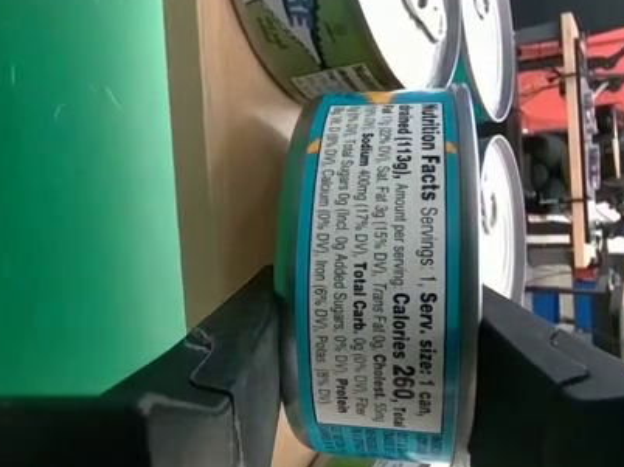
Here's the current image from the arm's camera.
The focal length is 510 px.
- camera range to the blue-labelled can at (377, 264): 81mm
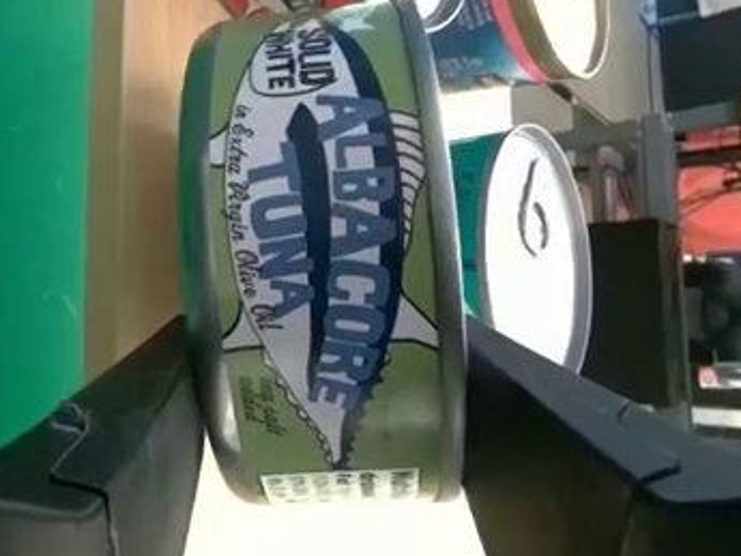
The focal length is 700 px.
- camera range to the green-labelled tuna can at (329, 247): 88mm
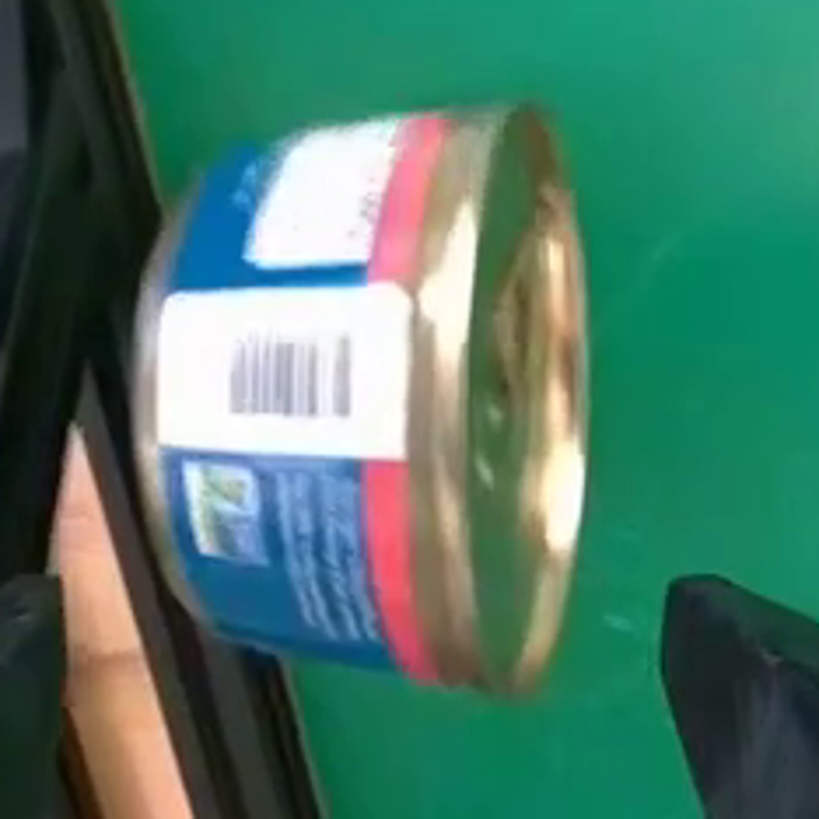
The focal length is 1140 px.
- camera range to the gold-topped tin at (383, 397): 135mm
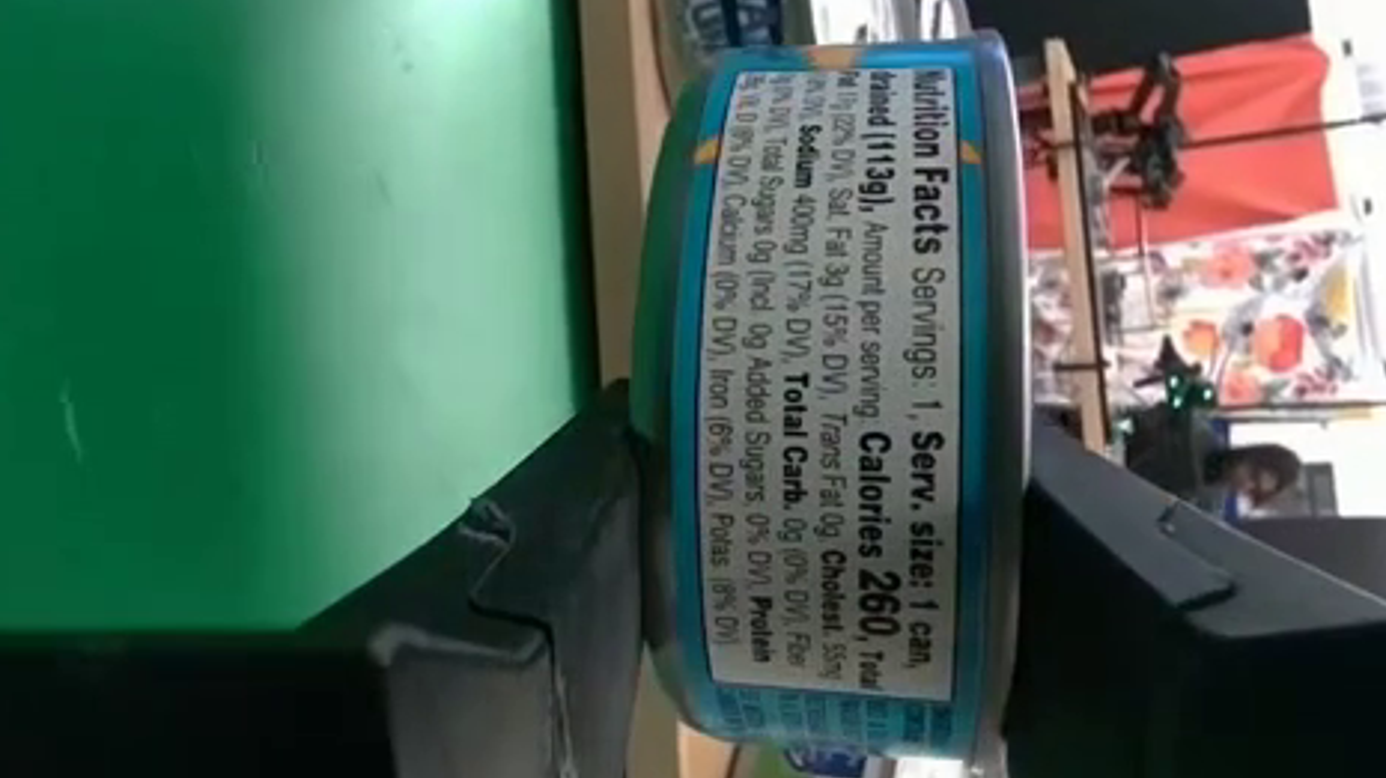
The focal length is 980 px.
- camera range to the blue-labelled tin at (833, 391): 82mm
